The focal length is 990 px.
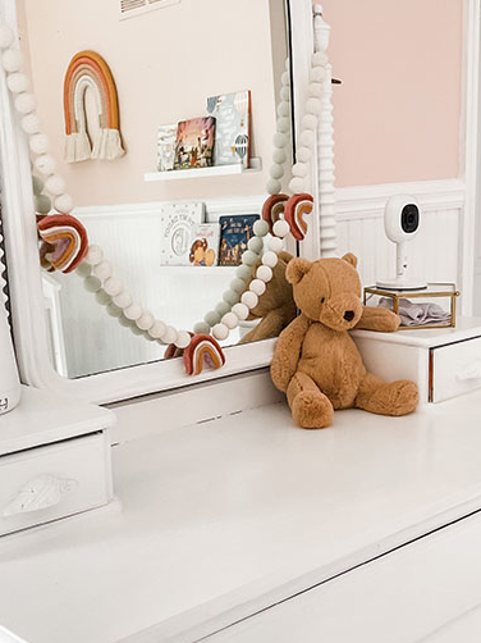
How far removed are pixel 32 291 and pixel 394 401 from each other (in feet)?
1.95

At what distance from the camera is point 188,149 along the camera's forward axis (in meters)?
1.51

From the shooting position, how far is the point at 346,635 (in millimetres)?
1119

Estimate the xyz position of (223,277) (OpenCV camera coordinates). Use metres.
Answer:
(-0.03, -0.07, 1.59)

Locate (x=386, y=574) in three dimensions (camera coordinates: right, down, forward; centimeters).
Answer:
(17, 30, 115)

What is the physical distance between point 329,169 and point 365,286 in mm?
264

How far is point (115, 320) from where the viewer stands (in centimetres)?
145

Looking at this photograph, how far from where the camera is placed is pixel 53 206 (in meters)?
1.35

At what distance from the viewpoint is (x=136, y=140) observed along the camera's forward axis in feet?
4.72

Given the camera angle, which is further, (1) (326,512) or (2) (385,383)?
(2) (385,383)

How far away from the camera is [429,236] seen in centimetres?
204

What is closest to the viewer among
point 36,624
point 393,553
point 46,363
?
point 36,624

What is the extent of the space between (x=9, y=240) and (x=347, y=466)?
1.79 ft

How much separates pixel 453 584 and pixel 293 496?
9.6 inches

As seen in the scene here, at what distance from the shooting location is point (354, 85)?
1.85 metres

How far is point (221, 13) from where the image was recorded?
60.9 inches

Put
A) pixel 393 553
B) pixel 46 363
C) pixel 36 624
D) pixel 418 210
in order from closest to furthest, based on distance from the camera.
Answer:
1. pixel 36 624
2. pixel 393 553
3. pixel 46 363
4. pixel 418 210

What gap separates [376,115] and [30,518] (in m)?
1.11

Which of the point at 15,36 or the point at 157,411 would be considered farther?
the point at 157,411

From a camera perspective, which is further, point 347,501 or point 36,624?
point 347,501

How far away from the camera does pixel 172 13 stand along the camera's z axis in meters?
1.47

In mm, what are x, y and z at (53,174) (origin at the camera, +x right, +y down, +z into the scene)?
(-251, -196, 1340)

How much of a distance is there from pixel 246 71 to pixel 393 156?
470mm
